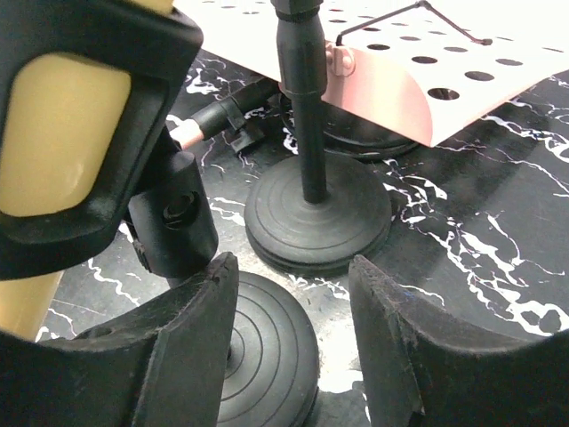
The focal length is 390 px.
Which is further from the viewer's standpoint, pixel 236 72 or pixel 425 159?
pixel 236 72

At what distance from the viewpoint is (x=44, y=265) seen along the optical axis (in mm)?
73

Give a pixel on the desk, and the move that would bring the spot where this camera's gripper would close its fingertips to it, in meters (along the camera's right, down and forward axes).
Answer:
[506,222], offset (0.156, -0.012, 0.119)

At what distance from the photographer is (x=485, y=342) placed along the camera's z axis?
64 millimetres

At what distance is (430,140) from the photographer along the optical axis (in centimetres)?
18.4

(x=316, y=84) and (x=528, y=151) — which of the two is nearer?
(x=316, y=84)

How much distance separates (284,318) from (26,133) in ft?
0.66

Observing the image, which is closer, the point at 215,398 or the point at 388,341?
the point at 388,341

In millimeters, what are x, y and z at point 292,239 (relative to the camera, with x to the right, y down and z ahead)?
(6, 18, 262)

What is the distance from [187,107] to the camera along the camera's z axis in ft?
1.33

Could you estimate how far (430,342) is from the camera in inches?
2.56

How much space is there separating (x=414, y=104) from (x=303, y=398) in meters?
0.17

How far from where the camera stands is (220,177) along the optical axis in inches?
13.12

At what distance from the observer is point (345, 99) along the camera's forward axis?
0.21 meters

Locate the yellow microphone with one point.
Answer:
[52, 133]

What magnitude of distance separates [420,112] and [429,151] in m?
0.15

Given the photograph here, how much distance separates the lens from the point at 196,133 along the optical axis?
1.079 feet

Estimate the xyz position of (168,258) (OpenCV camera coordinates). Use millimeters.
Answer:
(-36, 14, 121)

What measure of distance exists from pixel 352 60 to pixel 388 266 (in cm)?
13.5
